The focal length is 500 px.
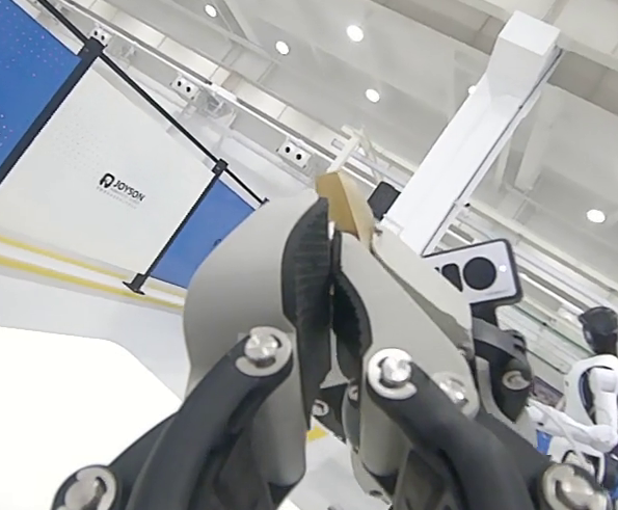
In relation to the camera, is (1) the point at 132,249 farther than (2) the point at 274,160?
No

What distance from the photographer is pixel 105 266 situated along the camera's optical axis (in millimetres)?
3442

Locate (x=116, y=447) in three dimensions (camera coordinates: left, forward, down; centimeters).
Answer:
(19.5, 51.8, 19.5)

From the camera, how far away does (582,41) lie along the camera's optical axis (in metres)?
3.622

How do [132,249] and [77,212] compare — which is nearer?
[77,212]

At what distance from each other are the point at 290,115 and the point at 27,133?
4693 mm

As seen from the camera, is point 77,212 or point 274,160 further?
point 274,160

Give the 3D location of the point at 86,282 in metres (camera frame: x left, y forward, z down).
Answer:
(1.363, 3.142, 0.165)

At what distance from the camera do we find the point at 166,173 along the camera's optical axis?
338.1 centimetres

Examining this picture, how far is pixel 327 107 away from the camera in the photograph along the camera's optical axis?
6658 millimetres

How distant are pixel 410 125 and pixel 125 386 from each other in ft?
20.141

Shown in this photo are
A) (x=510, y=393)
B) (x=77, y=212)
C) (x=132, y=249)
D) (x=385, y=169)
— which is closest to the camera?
(x=510, y=393)

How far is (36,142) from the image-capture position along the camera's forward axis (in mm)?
2513

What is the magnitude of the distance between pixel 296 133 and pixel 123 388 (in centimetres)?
637.9

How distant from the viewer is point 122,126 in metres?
2.862

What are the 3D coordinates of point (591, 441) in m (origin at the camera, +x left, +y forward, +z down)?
(-1.191, 1.998, 0.792)

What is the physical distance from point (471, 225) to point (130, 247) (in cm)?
454.3

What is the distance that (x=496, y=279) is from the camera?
28.0cm

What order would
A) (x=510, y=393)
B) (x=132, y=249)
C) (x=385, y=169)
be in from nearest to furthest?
(x=510, y=393) → (x=132, y=249) → (x=385, y=169)

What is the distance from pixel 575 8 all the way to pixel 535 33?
57.8 cm

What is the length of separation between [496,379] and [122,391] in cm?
55.7

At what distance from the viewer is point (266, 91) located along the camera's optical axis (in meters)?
6.892

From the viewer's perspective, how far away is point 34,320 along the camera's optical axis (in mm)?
2218
